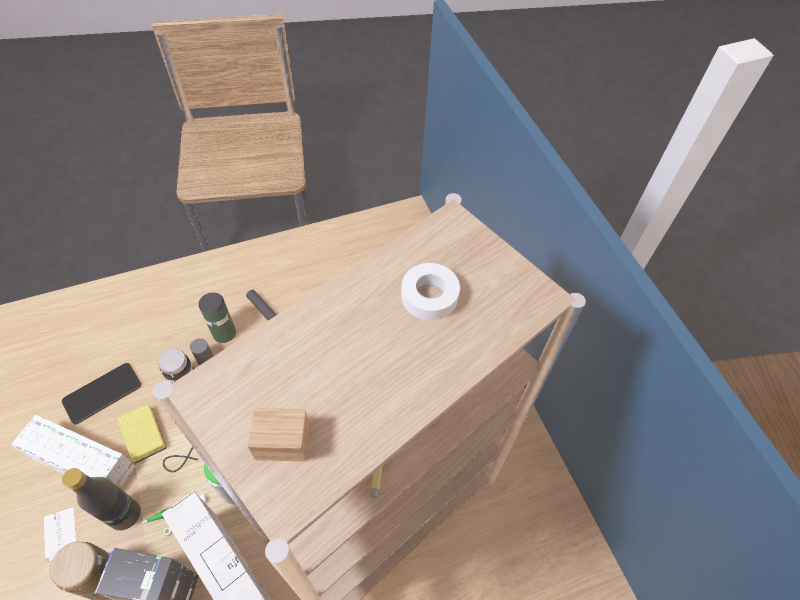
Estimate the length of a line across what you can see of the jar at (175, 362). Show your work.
Actual size ≈ 5.9 cm
Endpoints: (161, 372), (186, 355)
Size in pixels = √((186 − 161)² + (372 − 355)²) = 30 px
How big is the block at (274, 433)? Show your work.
Actual size ≈ 5.0 cm
Endpoints: (250, 433), (307, 435)
Size in pixels = √((307 − 250)² + (435 − 433)²) = 57 px
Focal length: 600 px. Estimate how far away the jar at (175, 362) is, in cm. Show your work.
Distance from the camera = focal length × actual size / size in pixels = 600 × 5.9 / 30 = 118.0 cm
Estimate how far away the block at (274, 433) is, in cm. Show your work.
Distance from the camera = focal length × actual size / size in pixels = 600 × 5.0 / 57 = 52.6 cm
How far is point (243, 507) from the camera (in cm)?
91.1
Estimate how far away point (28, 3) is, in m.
3.130
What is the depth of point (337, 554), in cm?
80.4
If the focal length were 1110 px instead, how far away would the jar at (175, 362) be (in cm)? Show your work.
Distance from the camera = focal length × actual size / size in pixels = 1110 × 5.9 / 30 = 218.3 cm
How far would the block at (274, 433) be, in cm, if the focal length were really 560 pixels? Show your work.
Distance from the camera = focal length × actual size / size in pixels = 560 × 5.0 / 57 = 49.1 cm
